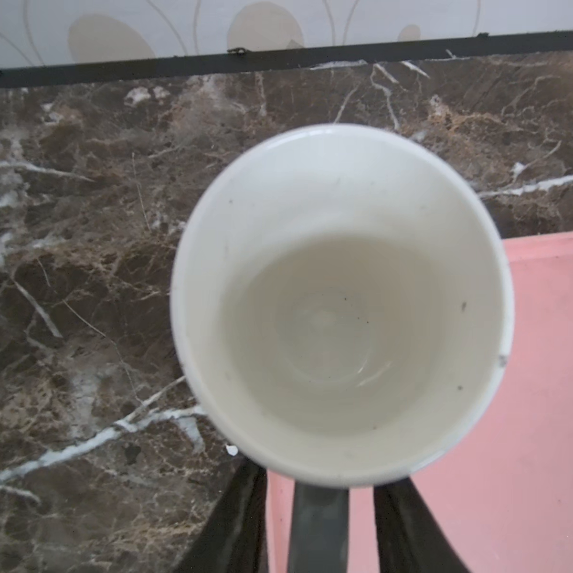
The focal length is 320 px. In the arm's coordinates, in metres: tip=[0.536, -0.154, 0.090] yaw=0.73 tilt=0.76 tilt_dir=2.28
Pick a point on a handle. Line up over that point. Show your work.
Handle: at (319, 526)
Where the gripper would land: (316, 471)
Gap right in the image: about 0.000 m
Gap up in the image: about -0.007 m
Image right, in the arm's axes = (cos(yaw), sin(yaw)) = (cos(0.73), sin(0.73)) = (0.745, 0.667)
Image up, in the arm's axes = (-sin(yaw), cos(yaw)) = (-0.667, 0.745)
Move = gap right * image right + gap up * image up = 0.000 * (0.745, 0.667) + (-0.007) * (-0.667, 0.745) = (0.005, -0.005) m
New position = tip + move = (0.536, -0.154) + (0.005, -0.005) = (0.541, -0.159) m
Length of the move = sqrt(0.005^2 + (-0.005)^2) = 0.007 m
Lined up to begin with (within 0.02 m)? 0.007 < 0.02, so yes
